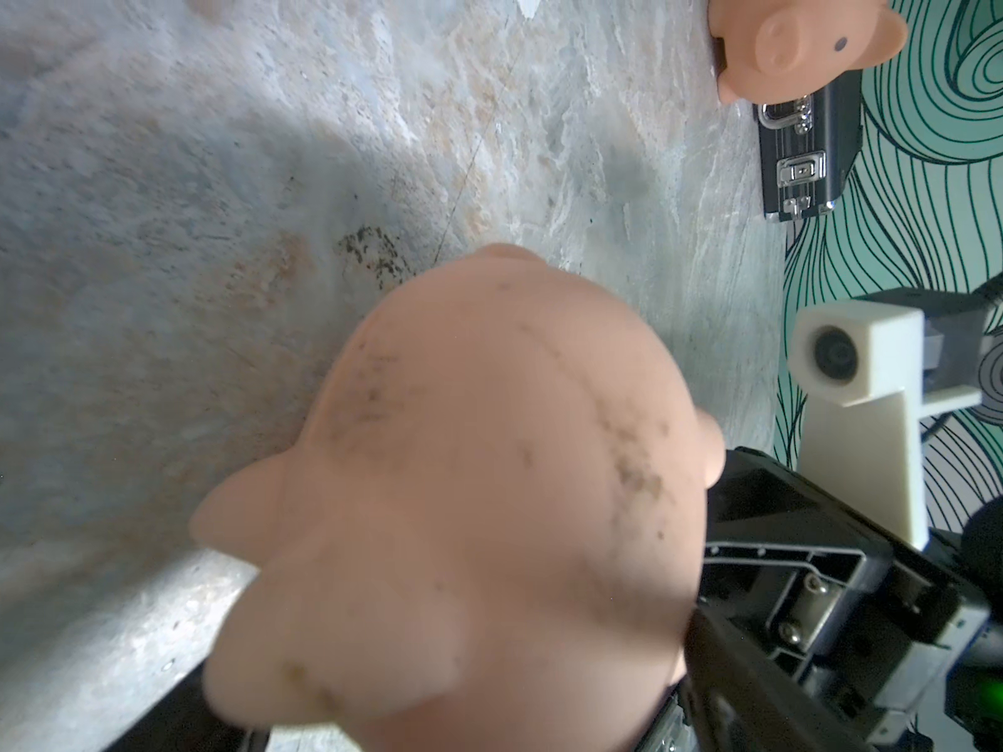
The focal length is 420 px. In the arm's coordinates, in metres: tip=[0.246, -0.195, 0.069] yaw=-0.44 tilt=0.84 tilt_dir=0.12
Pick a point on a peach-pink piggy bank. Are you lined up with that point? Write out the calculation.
Peach-pink piggy bank: at (792, 42)
Going straight down, the gripper lands at: (346, 535)
Offset right in the picture ~ 0.309 m
Offset up in the picture ~ 0.261 m
Picture right, in the arm's axes = (cos(yaw), sin(yaw)) = (cos(-0.44), sin(-0.44)) = (0.905, -0.426)
Picture up, in the arm's axes = (-sin(yaw), cos(yaw)) = (0.426, 0.905)
Move = offset right * picture right + offset up * picture up = 0.309 * (0.905, -0.426) + 0.261 * (0.426, 0.905) = (0.391, 0.105) m
New position = tip + move = (0.246, -0.195) + (0.391, 0.105) = (0.637, -0.090) m
Distance to move = sqrt(0.391**2 + 0.105**2) = 0.405 m
Lined up (within 0.02 m)? 0.405 >= 0.02, so no
